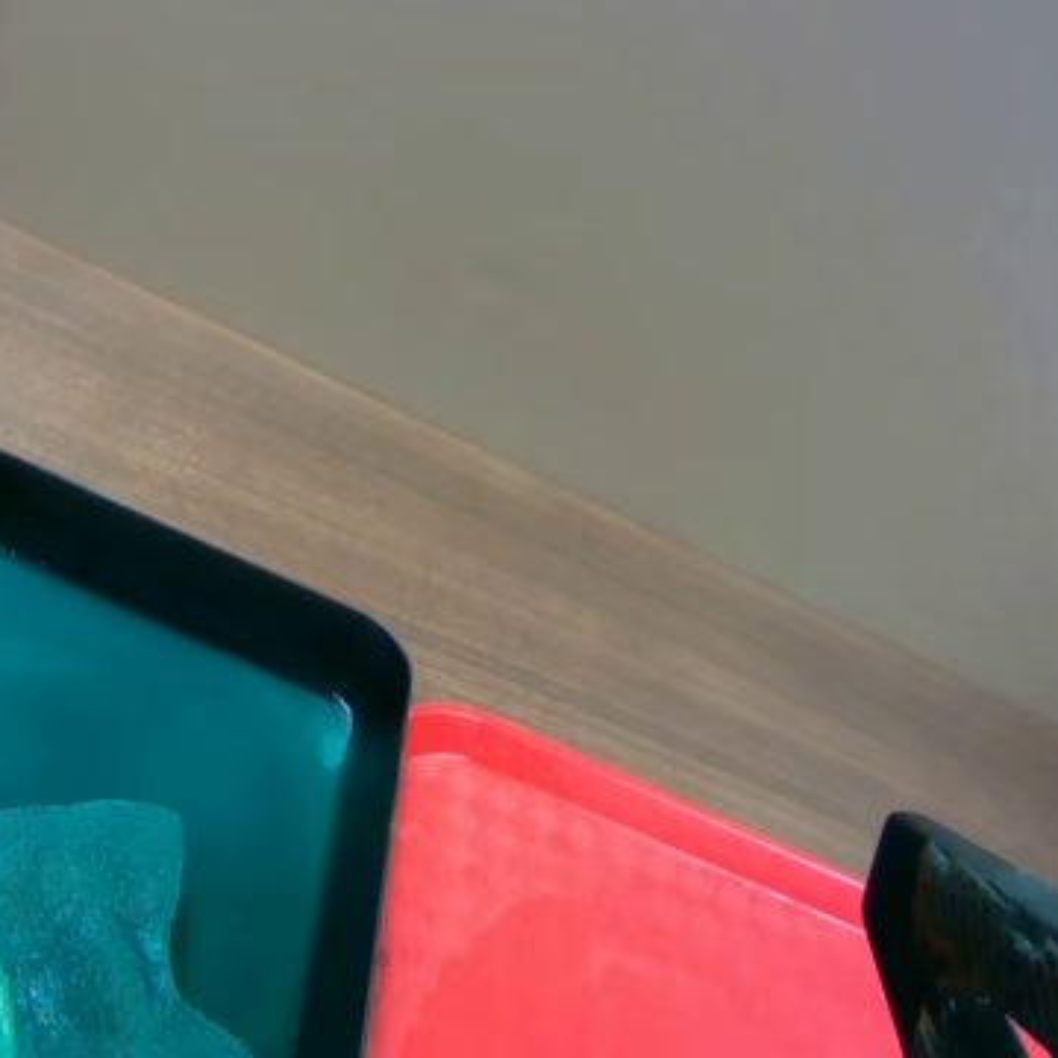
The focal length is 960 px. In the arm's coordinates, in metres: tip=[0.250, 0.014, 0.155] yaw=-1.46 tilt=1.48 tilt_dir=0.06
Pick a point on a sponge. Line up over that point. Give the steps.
Sponge: at (63, 877)
Where the gripper would land: below the image
Offset right in the image ~ -0.022 m
Offset up in the image ~ 0.088 m
Image right, in the arm's axes = (cos(yaw), sin(yaw)) = (cos(-1.46), sin(-1.46)) = (0.111, -0.994)
Image up, in the arm's axes = (-sin(yaw), cos(yaw)) = (0.994, 0.111)
Move = offset right * image right + offset up * image up = -0.022 * (0.111, -0.994) + 0.088 * (0.994, 0.111) = (0.085, 0.032) m
New position = tip + move = (0.250, 0.014) + (0.085, 0.032) = (0.335, 0.046) m
Distance to move = sqrt(0.085**2 + 0.032**2) = 0.091 m
Lined up before the move (within 0.02 m)? 0.091 >= 0.02, so no
